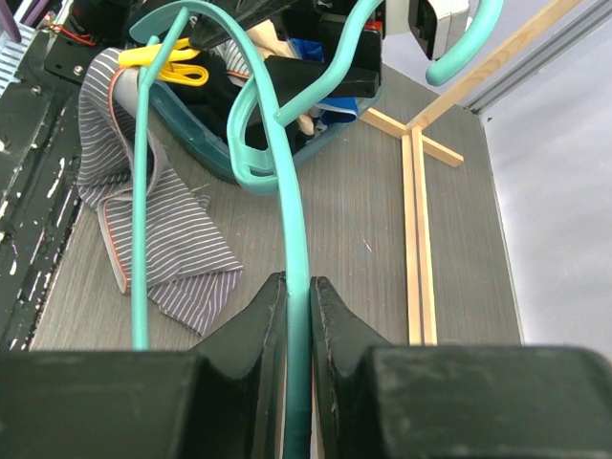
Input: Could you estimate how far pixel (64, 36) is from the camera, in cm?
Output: 48.9 cm or so.
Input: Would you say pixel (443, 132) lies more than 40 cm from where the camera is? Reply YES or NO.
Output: YES
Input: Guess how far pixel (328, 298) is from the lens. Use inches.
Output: The depth is 4.6 in.
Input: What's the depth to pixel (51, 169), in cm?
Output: I'd estimate 43.3 cm.
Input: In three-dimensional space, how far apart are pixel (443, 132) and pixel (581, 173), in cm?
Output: Roughly 26.3 cm in a straight line.
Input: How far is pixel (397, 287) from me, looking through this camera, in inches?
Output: About 24.2 in from the camera.
